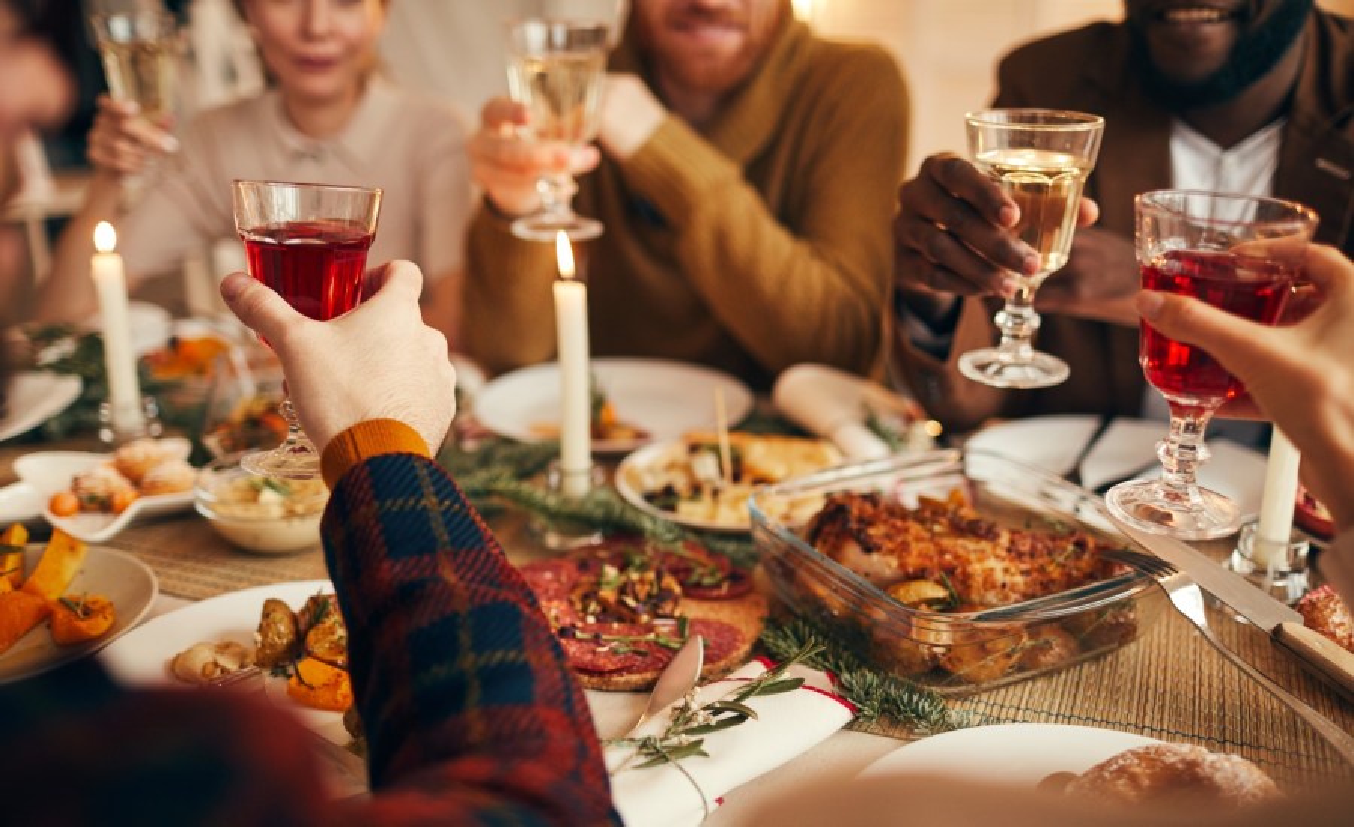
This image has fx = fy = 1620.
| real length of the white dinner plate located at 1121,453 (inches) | 9.0 |
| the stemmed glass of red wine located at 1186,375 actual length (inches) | 7.3 |
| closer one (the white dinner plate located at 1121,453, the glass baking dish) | glass baking dish |
